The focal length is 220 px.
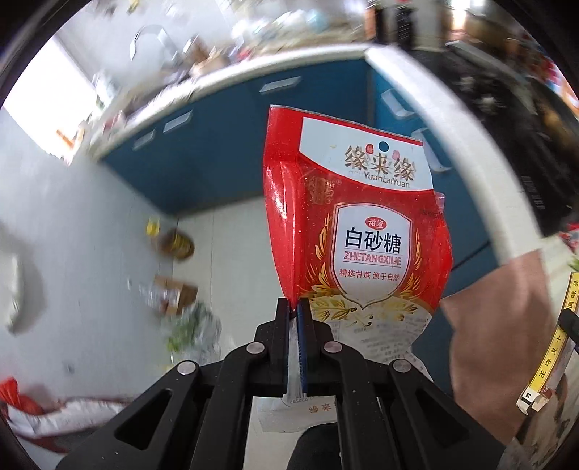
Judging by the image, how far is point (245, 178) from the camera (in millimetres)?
1102

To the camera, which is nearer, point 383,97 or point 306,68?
point 383,97

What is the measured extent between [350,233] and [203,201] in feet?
4.193

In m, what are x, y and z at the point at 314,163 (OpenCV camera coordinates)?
(0.015, -0.051, 0.130)

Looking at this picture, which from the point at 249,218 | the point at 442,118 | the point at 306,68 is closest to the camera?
the point at 442,118

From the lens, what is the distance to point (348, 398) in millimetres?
49

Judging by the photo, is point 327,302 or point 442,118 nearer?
point 327,302

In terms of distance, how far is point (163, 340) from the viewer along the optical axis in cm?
100.4

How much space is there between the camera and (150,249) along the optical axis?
1081 mm

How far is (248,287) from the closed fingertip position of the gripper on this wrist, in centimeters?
100.8

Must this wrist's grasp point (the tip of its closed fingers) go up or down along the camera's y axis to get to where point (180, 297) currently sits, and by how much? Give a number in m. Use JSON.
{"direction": "down", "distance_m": 0.237}

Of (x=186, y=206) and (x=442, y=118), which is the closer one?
(x=442, y=118)

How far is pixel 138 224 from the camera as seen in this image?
3.307 ft

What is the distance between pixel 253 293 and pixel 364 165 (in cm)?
102.1

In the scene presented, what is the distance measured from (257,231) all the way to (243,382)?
46.19 inches

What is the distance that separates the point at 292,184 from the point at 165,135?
0.919 meters

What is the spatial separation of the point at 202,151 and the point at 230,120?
214mm

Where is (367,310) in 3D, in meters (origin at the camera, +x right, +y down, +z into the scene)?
(0.050, 0.042, 0.133)

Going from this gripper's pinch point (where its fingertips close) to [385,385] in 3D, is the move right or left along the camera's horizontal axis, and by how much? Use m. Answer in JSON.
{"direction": "right", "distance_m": 0.032}

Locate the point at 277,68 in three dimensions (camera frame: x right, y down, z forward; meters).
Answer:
(-0.043, -0.591, 0.565)

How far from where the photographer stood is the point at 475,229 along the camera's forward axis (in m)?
0.276

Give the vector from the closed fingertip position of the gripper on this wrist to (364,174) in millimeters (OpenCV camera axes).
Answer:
(49, -81, 4)

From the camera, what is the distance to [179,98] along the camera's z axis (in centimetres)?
60.2

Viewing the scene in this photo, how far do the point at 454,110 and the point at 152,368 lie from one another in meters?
1.524

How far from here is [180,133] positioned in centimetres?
75.5

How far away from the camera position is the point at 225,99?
0.656m

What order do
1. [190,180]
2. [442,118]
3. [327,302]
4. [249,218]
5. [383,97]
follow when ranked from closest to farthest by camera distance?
1. [327,302]
2. [442,118]
3. [383,97]
4. [190,180]
5. [249,218]
